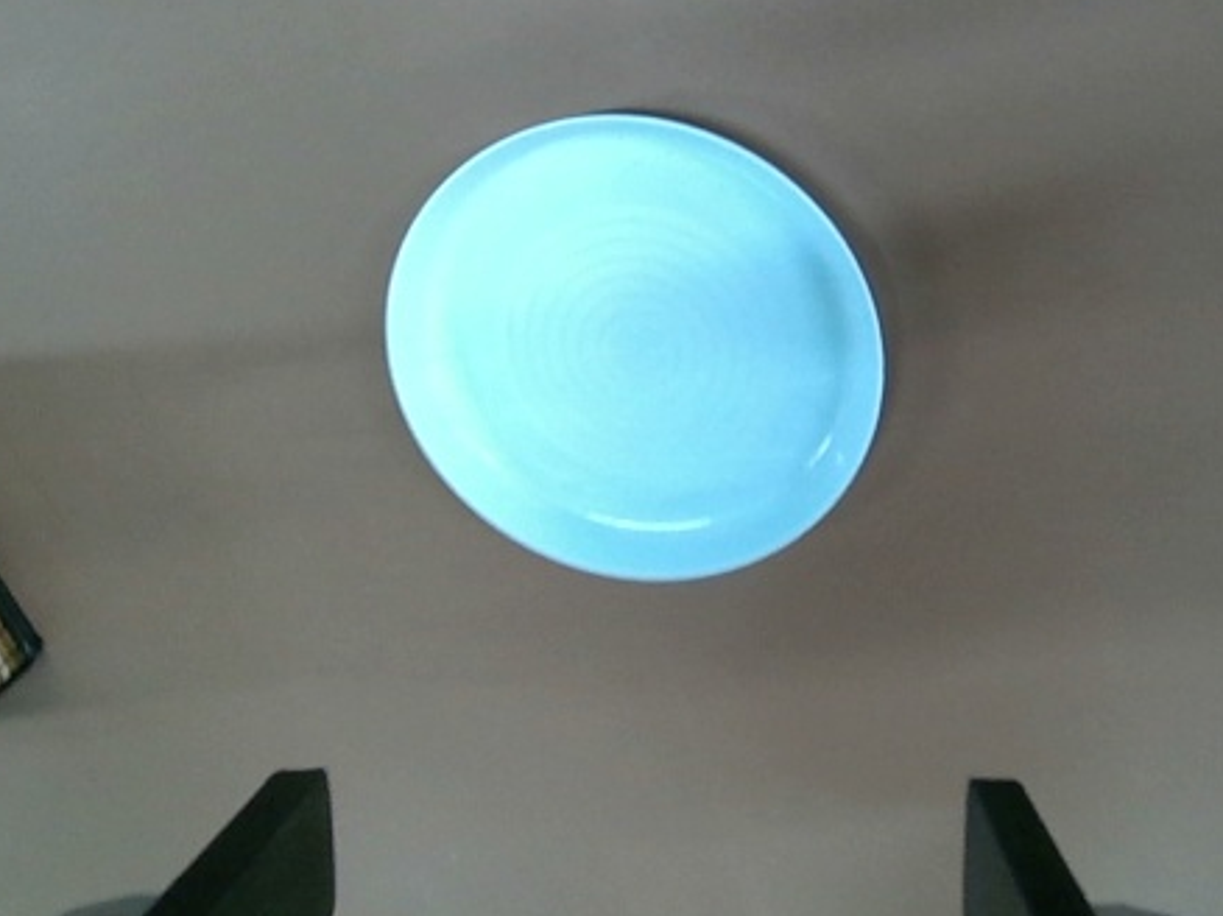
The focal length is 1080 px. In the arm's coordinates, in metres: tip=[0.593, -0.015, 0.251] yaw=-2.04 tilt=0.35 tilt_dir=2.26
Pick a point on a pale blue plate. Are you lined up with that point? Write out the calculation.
Pale blue plate: pixel (635, 347)
Where the gripper would land: (793, 278)
Error right in the image ≈ -0.060 m
Error up in the image ≈ -0.030 m
Image right, in the arm's axes = (cos(yaw), sin(yaw)) = (cos(-2.04), sin(-2.04)) = (-0.452, -0.892)
Image up, in the arm's axes = (-sin(yaw), cos(yaw)) = (0.892, -0.452)
Move = error right * image right + error up * image up = -0.060 * (-0.452, -0.892) + (-0.030) * (0.892, -0.452) = (0.000, 0.067) m
Goal = tip + move = (0.593, -0.015) + (0.000, 0.067) = (0.593, 0.052) m
Length of the move = sqrt(0.000^2 + 0.067^2) = 0.067 m
Lined up (within 0.02 m)? 0.067 >= 0.02, so no
